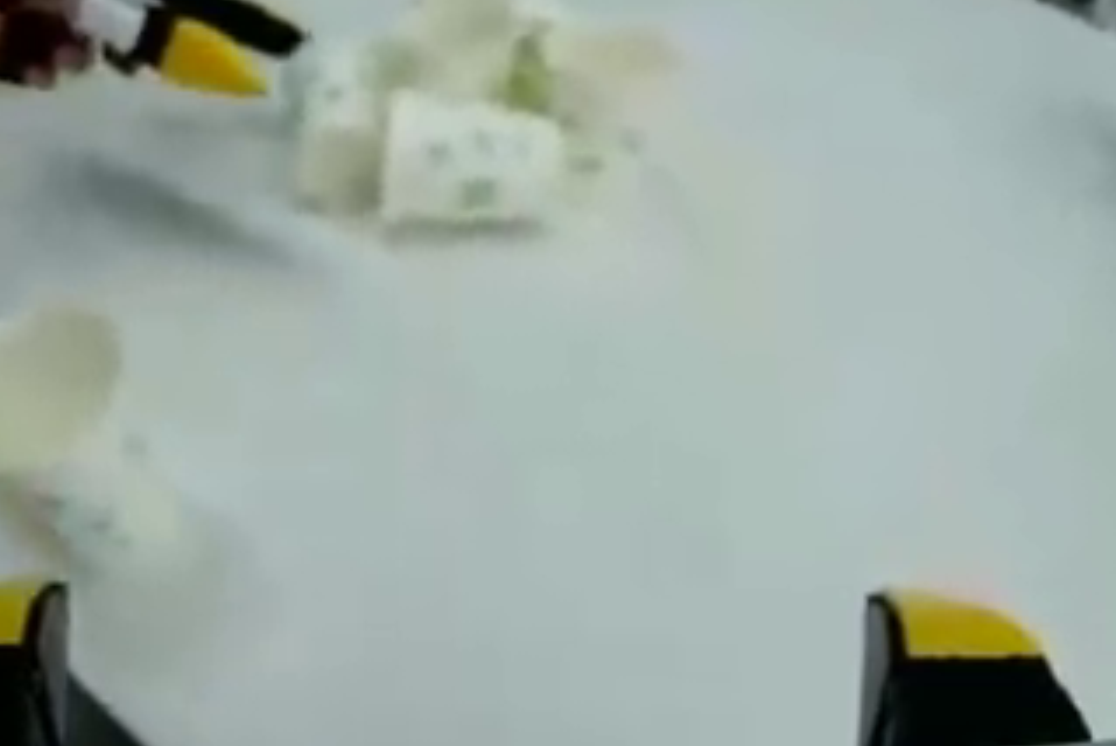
**How wide do my fingers need to spread to hold the cup near (x=463, y=162)? Measure in centimetres. Leave out the unit.**
6.0

**How long is the cup near (x=463, y=162)? Measure in centimetres. Leave out the unit.**
8.9

**Depth to the cup near (x=463, y=162), please. Measure in centimetres. Leave out the unit.**
34.9

